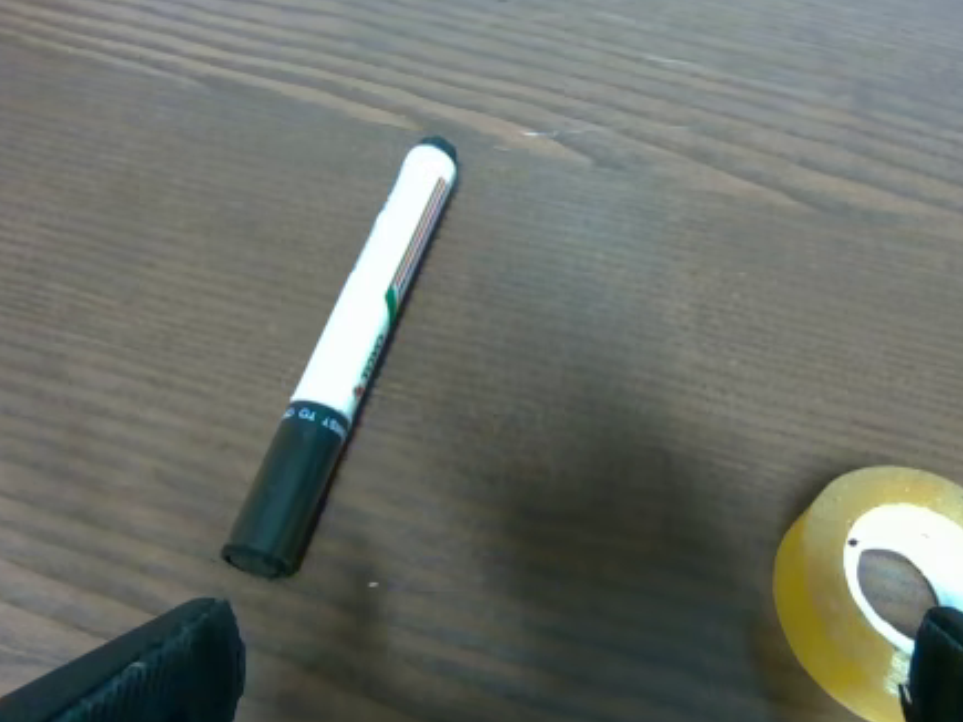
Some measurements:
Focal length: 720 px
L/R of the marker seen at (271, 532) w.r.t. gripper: left
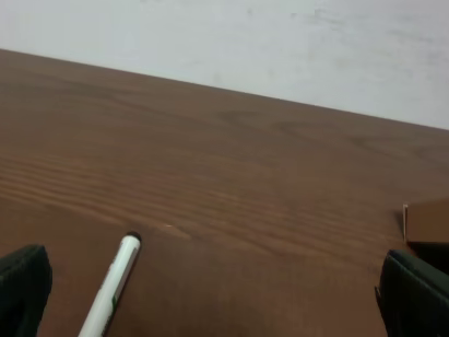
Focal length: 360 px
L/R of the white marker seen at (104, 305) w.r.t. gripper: left
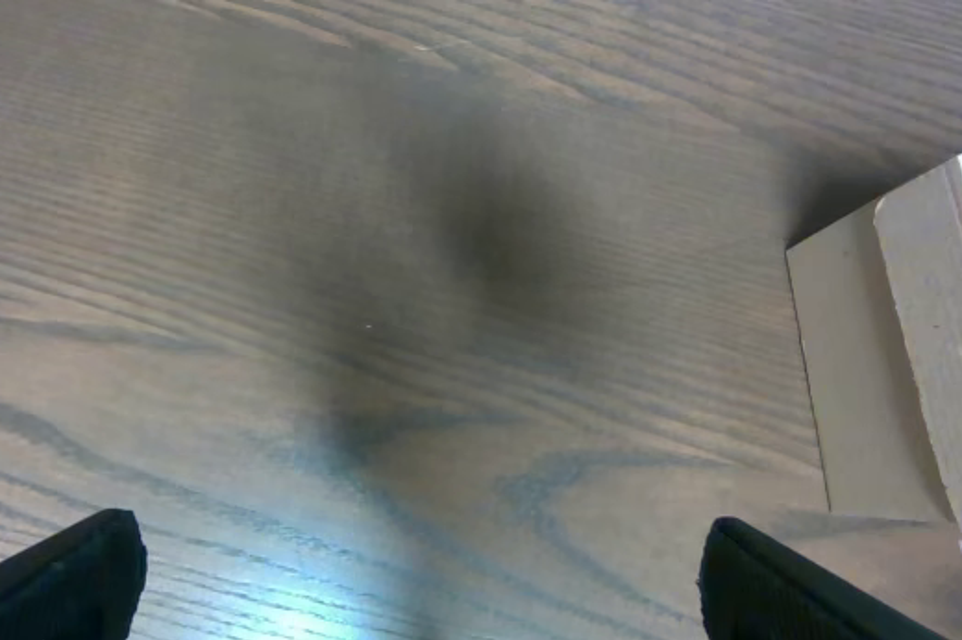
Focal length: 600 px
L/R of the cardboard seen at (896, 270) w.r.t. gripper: right
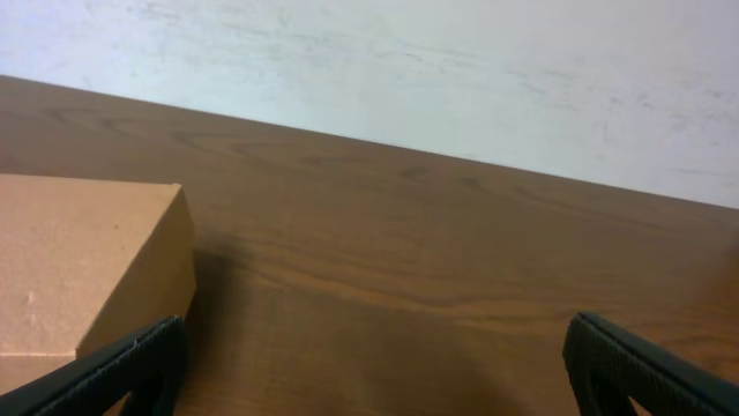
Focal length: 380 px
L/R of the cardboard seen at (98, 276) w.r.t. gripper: left
